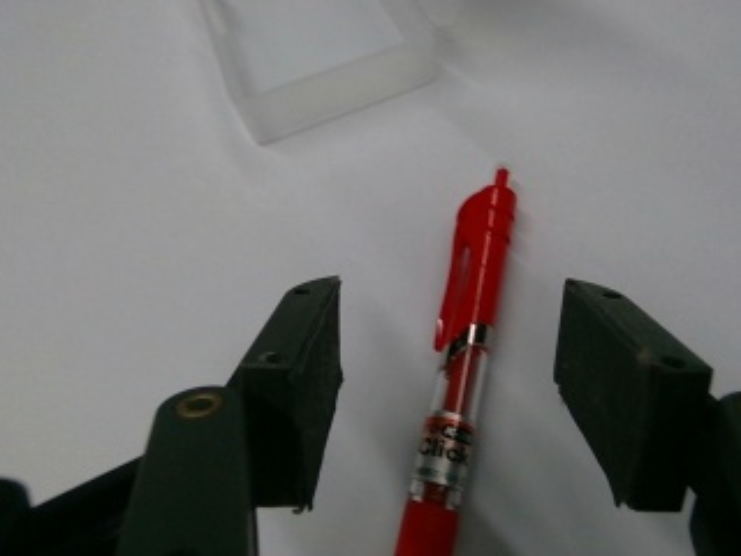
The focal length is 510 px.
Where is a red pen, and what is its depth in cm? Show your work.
Pixel: (466, 318)
Edge pixels: (442, 360), (485, 367)
Size in the image = sqrt((485 - 442)^2 + (367 - 360)^2) = 44 px
True size ≈ 1.1 cm
Depth = focal length * true size / size in the image = 510 * 1.1 / 44 = 12.8 cm
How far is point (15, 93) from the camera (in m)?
0.211
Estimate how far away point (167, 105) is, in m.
0.195
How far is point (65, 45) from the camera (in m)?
0.224
